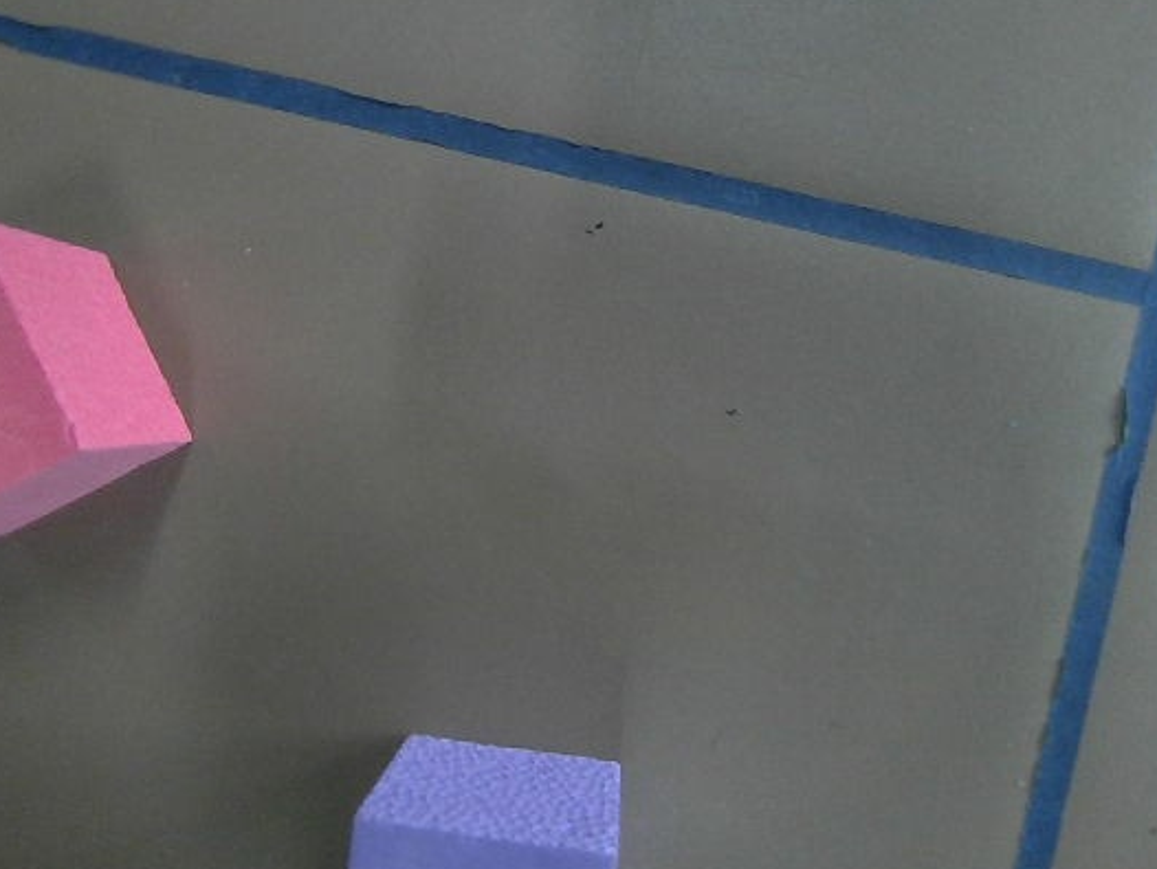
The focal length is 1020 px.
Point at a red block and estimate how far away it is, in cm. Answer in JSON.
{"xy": [25, 392], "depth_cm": 23.5}
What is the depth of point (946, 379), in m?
0.28
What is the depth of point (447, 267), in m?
0.29
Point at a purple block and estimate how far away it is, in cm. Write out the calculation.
Location: (469, 830)
Edge pixels: (355, 827), (616, 827)
Span in pixels = 616 - 355 = 261 px
Real span ≈ 6.0 cm
Depth = focal length * real span / span in pixels = 1020 * 6.0 / 261 = 23.4 cm
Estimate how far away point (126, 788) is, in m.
0.29
